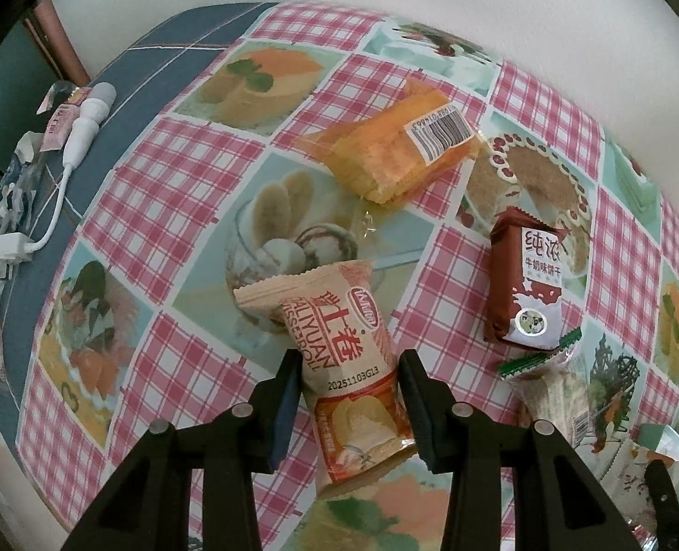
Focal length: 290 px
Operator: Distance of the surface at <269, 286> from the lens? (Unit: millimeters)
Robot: 113 mm.
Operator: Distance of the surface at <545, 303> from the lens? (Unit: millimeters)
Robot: 117 mm.
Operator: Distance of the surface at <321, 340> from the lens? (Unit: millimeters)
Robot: 99 mm.
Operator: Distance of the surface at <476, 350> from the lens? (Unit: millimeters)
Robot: 136 mm.
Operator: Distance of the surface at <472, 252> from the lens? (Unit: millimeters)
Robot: 150 mm.
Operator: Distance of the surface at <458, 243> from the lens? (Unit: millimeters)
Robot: 152 mm.
